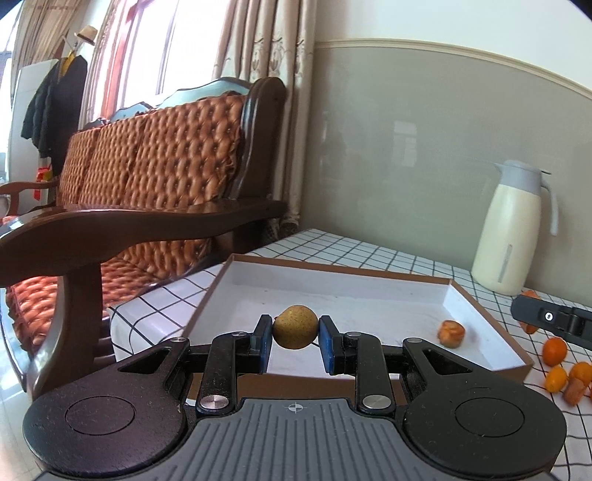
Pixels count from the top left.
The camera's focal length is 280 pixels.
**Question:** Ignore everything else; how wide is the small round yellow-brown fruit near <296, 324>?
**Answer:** 0.024m

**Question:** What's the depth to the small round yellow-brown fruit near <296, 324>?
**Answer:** 0.136m

